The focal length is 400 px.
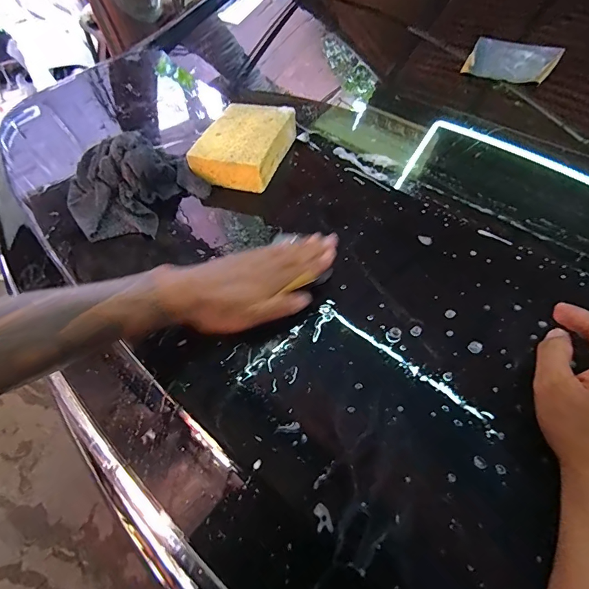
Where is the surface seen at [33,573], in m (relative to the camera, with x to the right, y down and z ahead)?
(-0.825, 0.882, 1.267)

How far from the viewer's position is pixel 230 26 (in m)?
1.217

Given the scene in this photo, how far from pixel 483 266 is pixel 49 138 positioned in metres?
1.522

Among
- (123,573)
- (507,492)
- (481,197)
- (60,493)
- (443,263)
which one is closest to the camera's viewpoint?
(507,492)

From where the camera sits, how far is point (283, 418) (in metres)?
0.353

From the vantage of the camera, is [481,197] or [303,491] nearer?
[303,491]

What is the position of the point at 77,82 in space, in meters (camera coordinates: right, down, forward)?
(-0.706, -0.692, 1.306)

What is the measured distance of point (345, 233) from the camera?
1.574 feet

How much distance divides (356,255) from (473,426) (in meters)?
0.211

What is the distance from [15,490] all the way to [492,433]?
1.701 m

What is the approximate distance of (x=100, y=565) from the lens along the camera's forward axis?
127.4cm

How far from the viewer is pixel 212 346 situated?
15.67 inches

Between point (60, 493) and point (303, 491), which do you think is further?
point (60, 493)

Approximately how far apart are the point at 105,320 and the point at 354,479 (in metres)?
0.244

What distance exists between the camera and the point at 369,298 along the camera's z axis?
0.420 meters

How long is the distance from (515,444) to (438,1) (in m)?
1.934

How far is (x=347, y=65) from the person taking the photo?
1939 millimetres

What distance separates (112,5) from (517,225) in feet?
6.266

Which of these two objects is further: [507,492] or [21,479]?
[21,479]

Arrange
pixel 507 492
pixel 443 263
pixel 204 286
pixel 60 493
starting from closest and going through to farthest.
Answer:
pixel 507 492
pixel 204 286
pixel 443 263
pixel 60 493

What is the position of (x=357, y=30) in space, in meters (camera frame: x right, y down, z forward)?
(0.238, -0.995, 1.510)

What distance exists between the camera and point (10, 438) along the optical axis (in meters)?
1.540

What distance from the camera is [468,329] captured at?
1.298 ft
